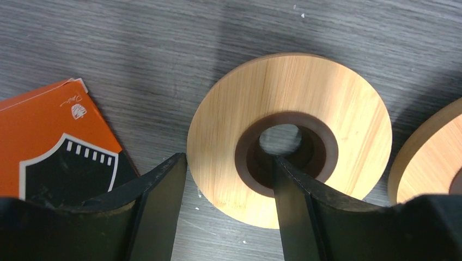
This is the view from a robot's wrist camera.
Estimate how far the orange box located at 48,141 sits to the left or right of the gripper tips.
Left: 92 mm.
